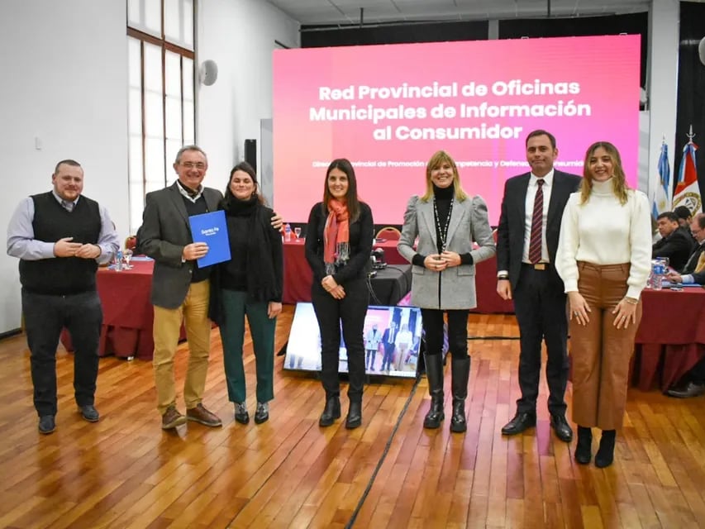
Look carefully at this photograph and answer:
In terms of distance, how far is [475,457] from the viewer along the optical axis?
3456 millimetres

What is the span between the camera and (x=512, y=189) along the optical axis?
3610 mm

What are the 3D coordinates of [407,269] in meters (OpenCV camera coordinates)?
(0.47, 0.04, 5.99)

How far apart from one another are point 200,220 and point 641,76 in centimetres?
1129

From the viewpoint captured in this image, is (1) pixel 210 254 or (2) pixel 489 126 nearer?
(1) pixel 210 254

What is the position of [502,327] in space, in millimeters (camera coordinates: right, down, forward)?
(1443, 610, 6730)

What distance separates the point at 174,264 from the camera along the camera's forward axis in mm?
3515

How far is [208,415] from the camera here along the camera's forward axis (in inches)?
153

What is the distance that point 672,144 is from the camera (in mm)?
11633

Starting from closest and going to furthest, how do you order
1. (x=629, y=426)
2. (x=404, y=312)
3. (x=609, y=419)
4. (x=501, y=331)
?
(x=609, y=419), (x=629, y=426), (x=404, y=312), (x=501, y=331)

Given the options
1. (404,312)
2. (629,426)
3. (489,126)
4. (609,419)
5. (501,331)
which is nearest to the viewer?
(609,419)

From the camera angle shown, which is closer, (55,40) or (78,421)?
(78,421)

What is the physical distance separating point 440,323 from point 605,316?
91 centimetres

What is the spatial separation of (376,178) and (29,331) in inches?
239

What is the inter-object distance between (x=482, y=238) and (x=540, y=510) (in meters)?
1.41

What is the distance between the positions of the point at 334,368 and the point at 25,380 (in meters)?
2.36

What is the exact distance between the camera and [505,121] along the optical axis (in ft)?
28.5

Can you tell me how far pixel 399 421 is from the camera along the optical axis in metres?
4.01

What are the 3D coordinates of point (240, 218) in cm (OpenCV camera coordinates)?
(-59, -24, 369)

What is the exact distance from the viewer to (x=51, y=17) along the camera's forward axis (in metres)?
6.69

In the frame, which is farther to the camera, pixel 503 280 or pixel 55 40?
pixel 55 40

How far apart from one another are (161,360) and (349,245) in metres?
1.17

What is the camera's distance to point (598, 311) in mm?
3166
